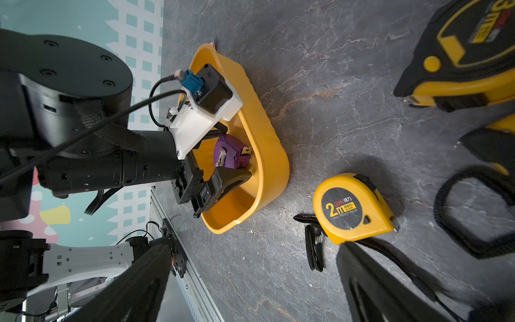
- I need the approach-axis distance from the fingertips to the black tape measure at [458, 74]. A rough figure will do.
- Roughly 4 centimetres.
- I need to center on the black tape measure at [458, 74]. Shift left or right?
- Right, that's it.
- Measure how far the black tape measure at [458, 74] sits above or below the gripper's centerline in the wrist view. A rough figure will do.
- 8 centimetres up relative to the gripper axis.
